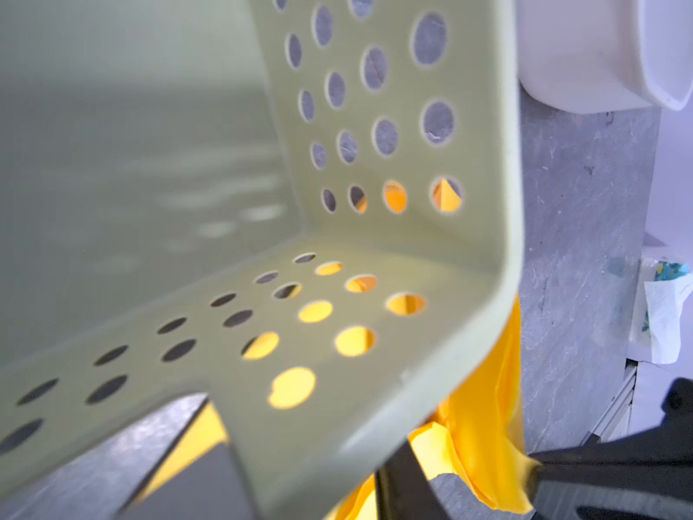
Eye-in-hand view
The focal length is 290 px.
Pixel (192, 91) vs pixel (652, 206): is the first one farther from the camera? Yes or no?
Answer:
No.
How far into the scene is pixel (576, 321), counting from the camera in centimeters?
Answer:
33.9 cm.
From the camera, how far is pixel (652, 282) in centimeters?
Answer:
46.0 cm.
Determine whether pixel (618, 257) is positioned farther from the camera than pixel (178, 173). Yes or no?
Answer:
Yes.
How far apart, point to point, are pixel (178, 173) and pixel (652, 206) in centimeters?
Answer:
69.6 cm.
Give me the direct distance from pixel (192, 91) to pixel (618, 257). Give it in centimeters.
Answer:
52.3 cm.
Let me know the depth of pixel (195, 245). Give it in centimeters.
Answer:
10.3 cm.
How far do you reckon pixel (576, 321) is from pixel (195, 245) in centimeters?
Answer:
39.9 cm.
